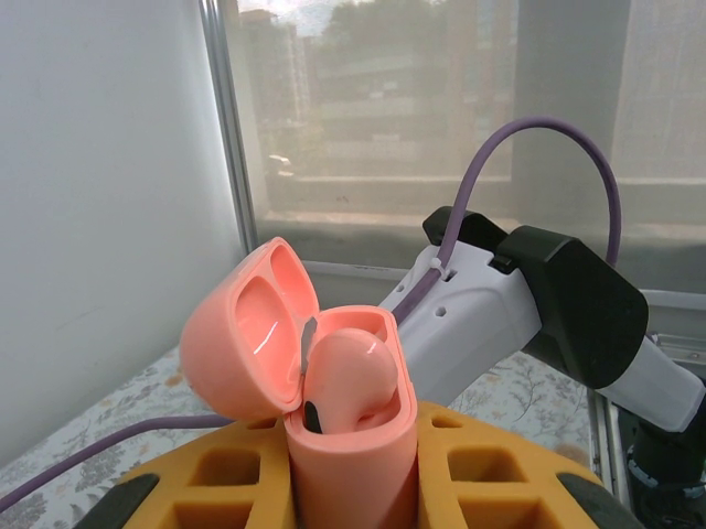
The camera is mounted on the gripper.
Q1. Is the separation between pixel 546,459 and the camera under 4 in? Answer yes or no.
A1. yes

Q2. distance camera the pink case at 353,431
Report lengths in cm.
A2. 6.6 cm

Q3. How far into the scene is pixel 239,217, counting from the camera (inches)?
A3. 38.8 in

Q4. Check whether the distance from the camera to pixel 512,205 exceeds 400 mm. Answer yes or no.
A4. yes

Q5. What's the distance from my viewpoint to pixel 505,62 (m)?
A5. 0.718 m

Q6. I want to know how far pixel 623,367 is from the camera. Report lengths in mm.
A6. 256 mm

